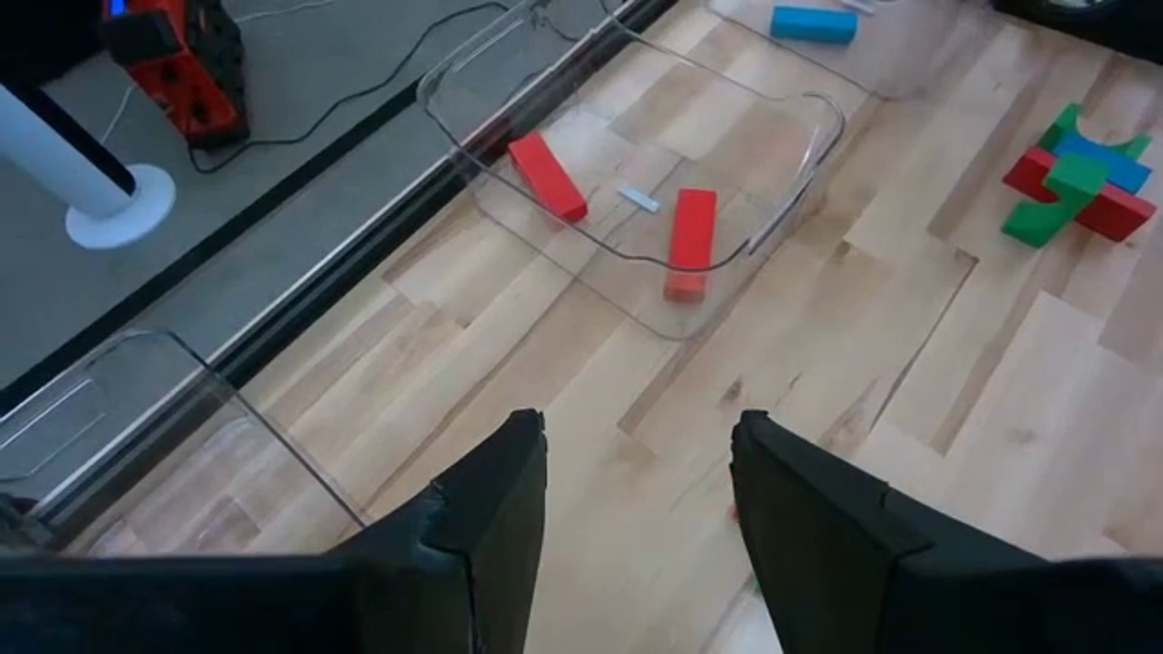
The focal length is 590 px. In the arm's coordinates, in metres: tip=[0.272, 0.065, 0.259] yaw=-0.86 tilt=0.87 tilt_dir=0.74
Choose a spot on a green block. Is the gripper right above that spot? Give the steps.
Green block: at (1076, 180)
Where the gripper would land: (624, 593)
Offset right in the image ≈ 0.306 m
Offset up in the image ≈ 0.242 m
Image right, in the arm's axes = (cos(yaw), sin(yaw)) = (cos(-0.86), sin(-0.86)) = (0.652, -0.758)
Image up, in the arm's axes = (-sin(yaw), cos(yaw)) = (0.758, 0.652)
Move = offset right × image right + offset up × image up = 0.306 × (0.652, -0.758) + 0.242 × (0.758, 0.652) = (0.383, -0.074) m
New position = tip + move = (0.272, 0.065) + (0.383, -0.074) = (0.655, -0.009) m
Distance to move = √(0.383² + (-0.074)²) = 0.390 m
Lined up (within 0.02 m)? 0.390 ≥ 0.02, so no
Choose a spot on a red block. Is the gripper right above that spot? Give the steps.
Red block: at (538, 166)
Where the gripper would land: (624, 593)
Offset right in the image ≈ -0.060 m
Offset up in the image ≈ 0.314 m
Image right, in the arm's axes = (cos(yaw), sin(yaw)) = (cos(-0.86), sin(-0.86)) = (0.652, -0.758)
Image up, in the arm's axes = (-sin(yaw), cos(yaw)) = (0.758, 0.652)
Move = offset right × image right + offset up × image up = -0.060 × (0.652, -0.758) + 0.314 × (0.758, 0.652) = (0.199, 0.250) m
New position = tip + move = (0.272, 0.065) + (0.199, 0.250) = (0.471, 0.315) m
Distance to move = √(0.199² + 0.250²) = 0.320 m
Lined up (within 0.02 m)? 0.320 ≥ 0.02, so no
